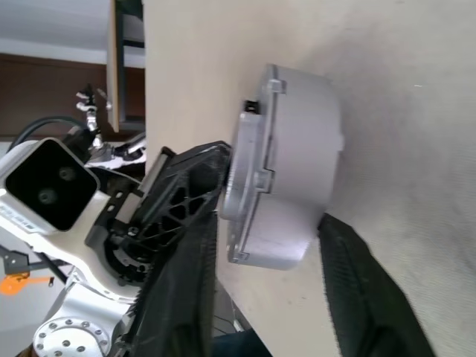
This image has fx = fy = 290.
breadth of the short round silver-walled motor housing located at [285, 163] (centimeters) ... 3.0
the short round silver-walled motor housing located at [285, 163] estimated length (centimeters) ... 6.5
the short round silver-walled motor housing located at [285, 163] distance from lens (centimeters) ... 8.3
